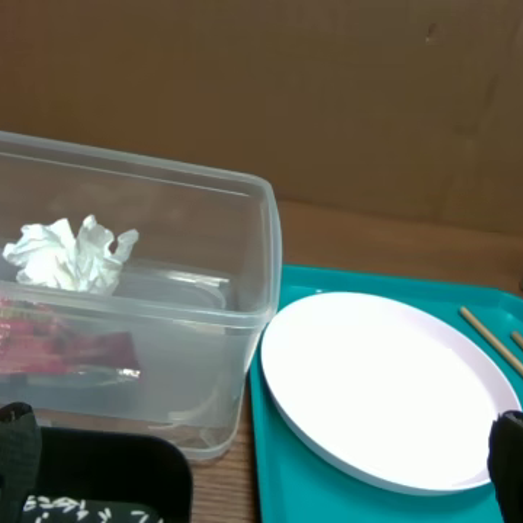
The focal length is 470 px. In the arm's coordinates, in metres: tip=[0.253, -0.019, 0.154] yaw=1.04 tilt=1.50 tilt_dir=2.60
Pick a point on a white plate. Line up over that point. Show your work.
White plate: pixel (392, 394)
Where the gripper would land: below the picture
Offset right in the picture ~ 0.124 m
Offset up in the picture ~ 0.180 m
Picture right, in the arm's axes = (cos(yaw), sin(yaw)) = (cos(1.04), sin(1.04)) = (0.506, 0.862)
Picture up, in the arm's axes = (-sin(yaw), cos(yaw)) = (-0.862, 0.506)
Move = offset right * picture right + offset up * picture up = 0.124 * (0.506, 0.862) + 0.180 * (-0.862, 0.506) = (-0.092, 0.198) m
Goal = tip + move = (0.253, -0.019) + (-0.092, 0.198) = (0.161, 0.179) m
Distance to move = sqrt((-0.092)**2 + 0.198**2) = 0.218 m
Lined up before the move (within 0.02 m)? 0.218 >= 0.02, so no
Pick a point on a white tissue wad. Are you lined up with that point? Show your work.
White tissue wad: pixel (67, 262)
Where the gripper would land: below the picture
Offset right in the picture ~ -0.119 m
Offset up in the picture ~ 0.219 m
Picture right, in the arm's axes = (cos(yaw), sin(yaw)) = (cos(1.04), sin(1.04)) = (0.506, 0.862)
Picture up, in the arm's axes = (-sin(yaw), cos(yaw)) = (-0.862, 0.506)
Move = offset right * picture right + offset up * picture up = -0.119 * (0.506, 0.862) + 0.219 * (-0.862, 0.506) = (-0.249, 0.008) m
Goal = tip + move = (0.253, -0.019) + (-0.249, 0.008) = (0.004, -0.011) m
Distance to move = sqrt((-0.249)**2 + 0.008**2) = 0.249 m
Lined up (within 0.02 m)? 0.249 >= 0.02, so no
